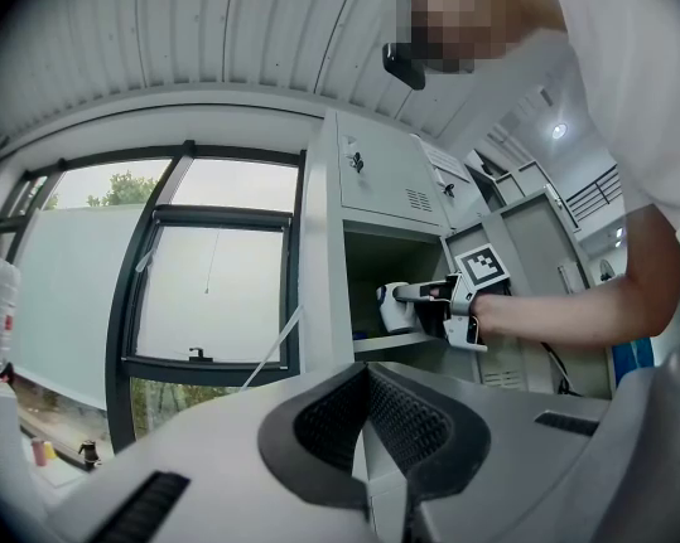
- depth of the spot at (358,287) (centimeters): 72.5
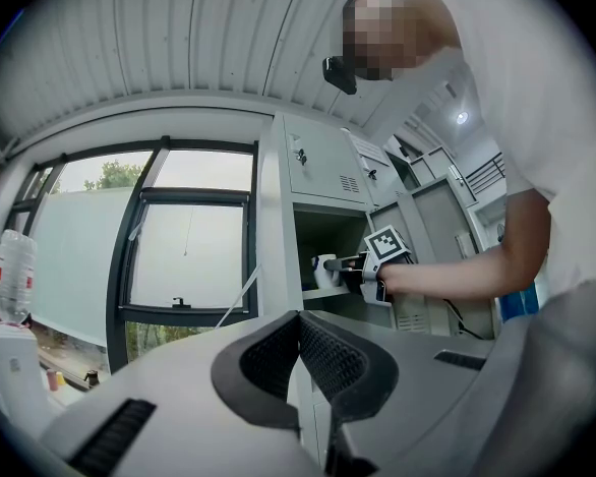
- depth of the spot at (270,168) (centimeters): 53.9
